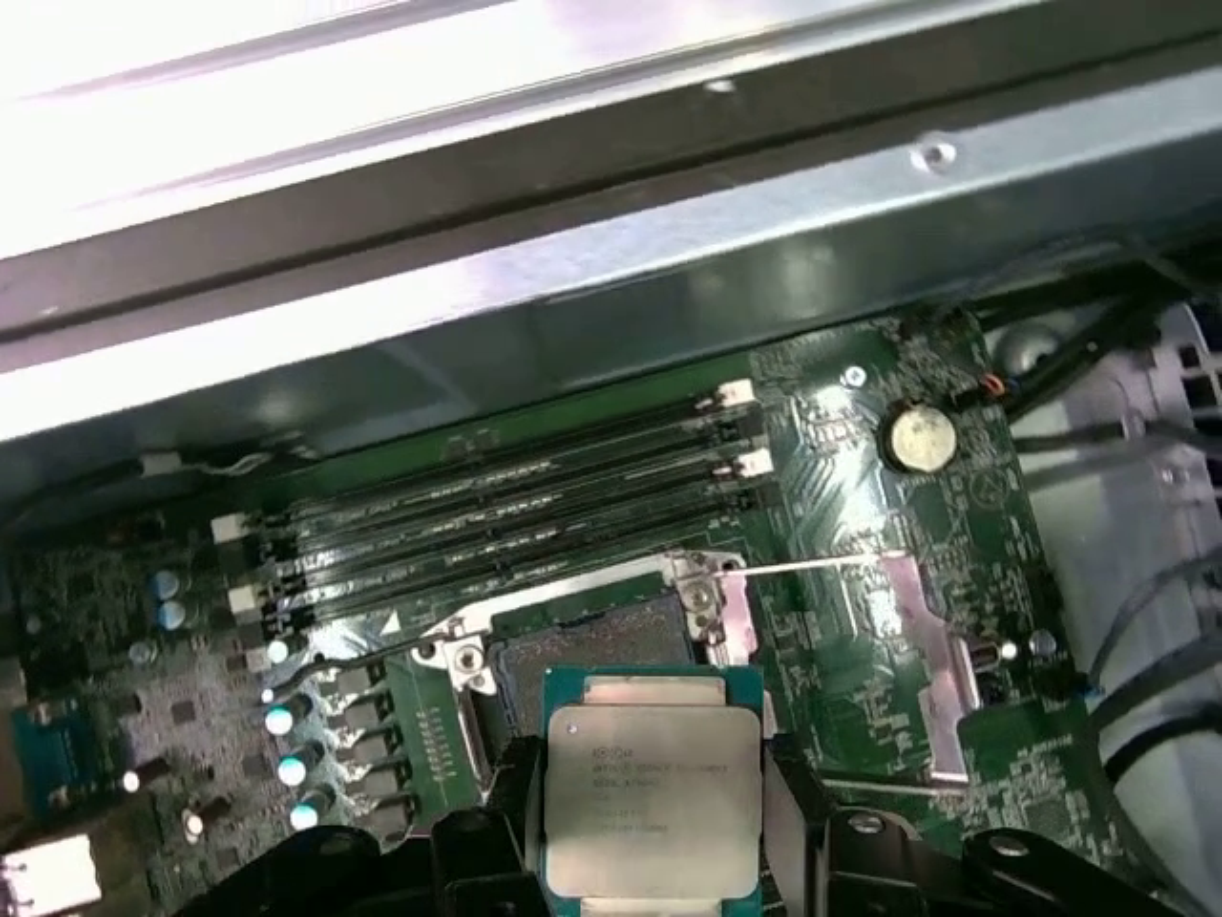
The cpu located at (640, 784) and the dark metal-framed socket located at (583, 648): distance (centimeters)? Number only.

7.8

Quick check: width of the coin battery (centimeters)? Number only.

2.3

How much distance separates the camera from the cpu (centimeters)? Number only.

14.9

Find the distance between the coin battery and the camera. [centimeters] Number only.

22.7

